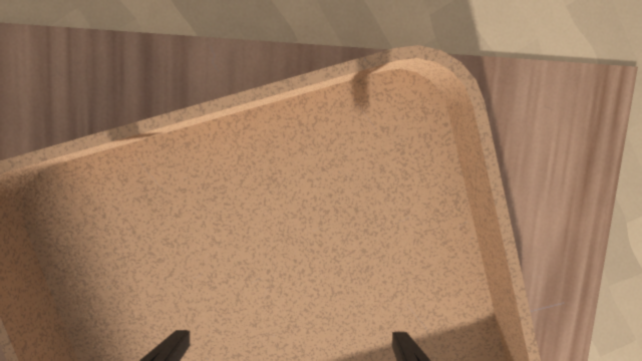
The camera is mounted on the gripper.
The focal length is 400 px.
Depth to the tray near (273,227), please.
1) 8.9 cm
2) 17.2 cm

2

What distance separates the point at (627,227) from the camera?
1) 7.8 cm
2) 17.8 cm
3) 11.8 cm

2

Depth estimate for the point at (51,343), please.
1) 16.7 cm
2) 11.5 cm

1

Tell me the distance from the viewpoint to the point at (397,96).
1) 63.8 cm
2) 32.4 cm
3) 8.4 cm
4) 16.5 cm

4

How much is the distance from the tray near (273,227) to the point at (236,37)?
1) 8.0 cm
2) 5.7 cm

1

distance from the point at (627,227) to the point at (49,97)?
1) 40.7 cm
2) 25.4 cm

2

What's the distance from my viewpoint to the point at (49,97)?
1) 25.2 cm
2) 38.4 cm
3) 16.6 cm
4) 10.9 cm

3

